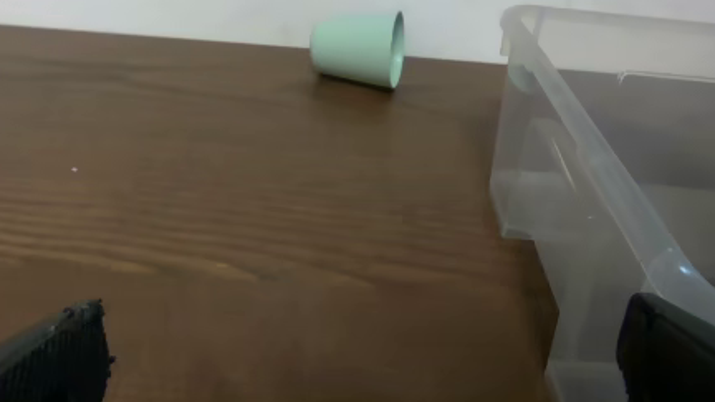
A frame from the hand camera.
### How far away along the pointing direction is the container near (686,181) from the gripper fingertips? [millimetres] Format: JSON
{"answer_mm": 290}

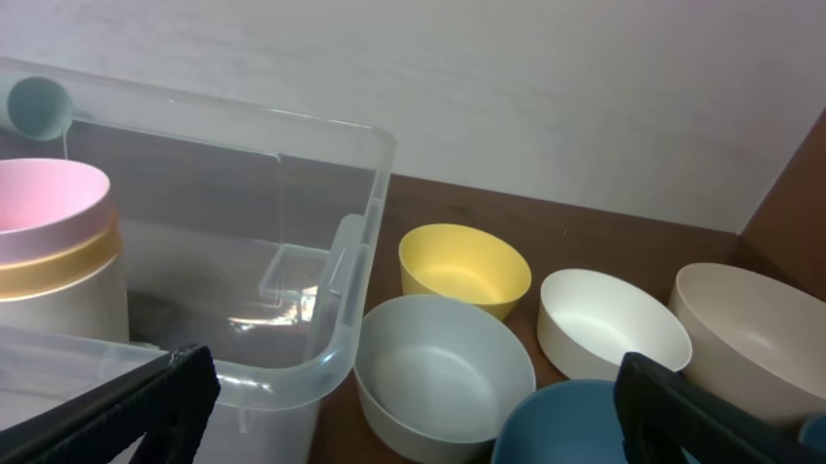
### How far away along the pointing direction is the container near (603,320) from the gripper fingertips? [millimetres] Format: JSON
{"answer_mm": 244}

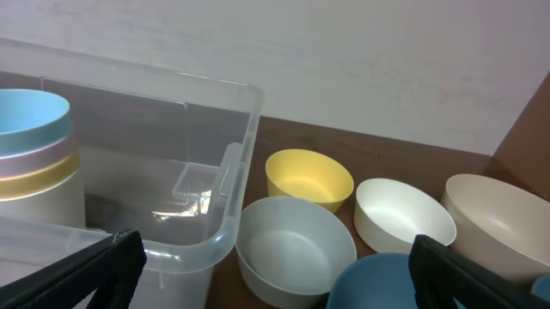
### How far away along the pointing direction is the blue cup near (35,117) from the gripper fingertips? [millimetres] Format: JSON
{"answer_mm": 135}

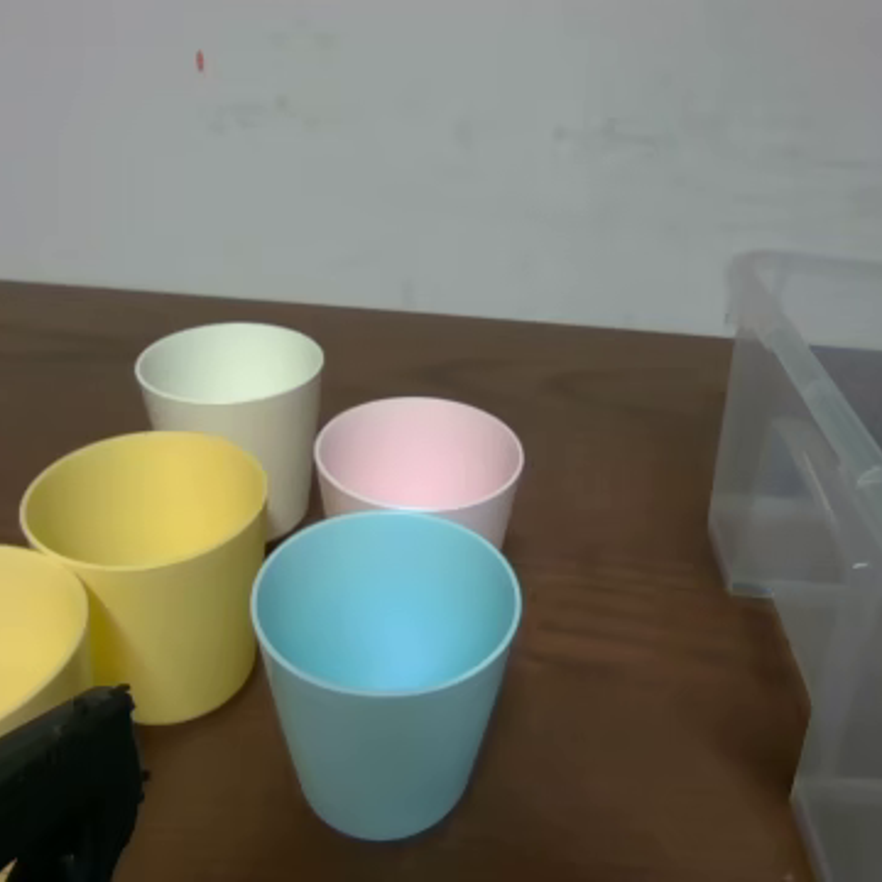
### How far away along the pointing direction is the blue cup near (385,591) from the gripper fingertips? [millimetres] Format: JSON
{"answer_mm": 156}

